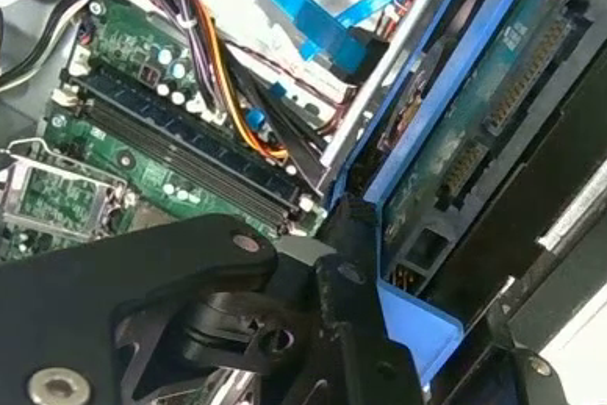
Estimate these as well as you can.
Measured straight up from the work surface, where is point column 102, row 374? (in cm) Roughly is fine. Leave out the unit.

31

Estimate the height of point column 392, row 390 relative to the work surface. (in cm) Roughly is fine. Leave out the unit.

30

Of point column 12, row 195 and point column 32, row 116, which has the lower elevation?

point column 32, row 116

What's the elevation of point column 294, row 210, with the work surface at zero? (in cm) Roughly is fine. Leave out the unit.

3

